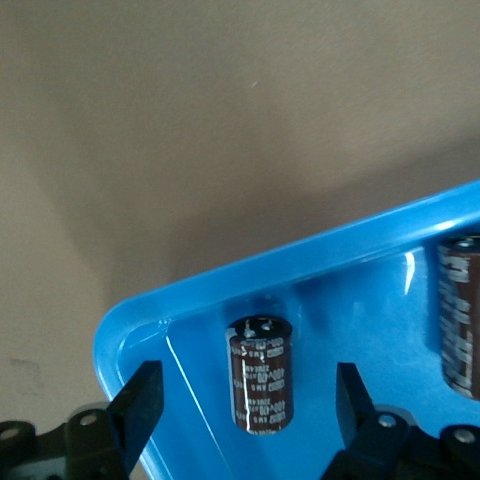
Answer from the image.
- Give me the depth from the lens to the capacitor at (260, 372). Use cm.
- 16.6cm
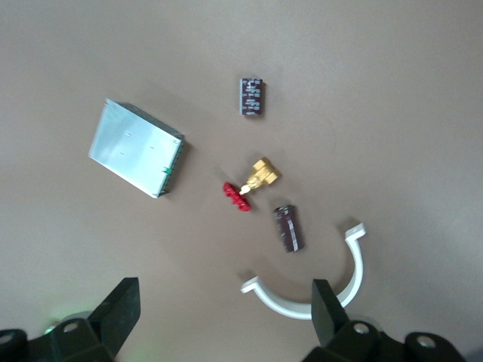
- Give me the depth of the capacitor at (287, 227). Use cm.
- 40.4cm
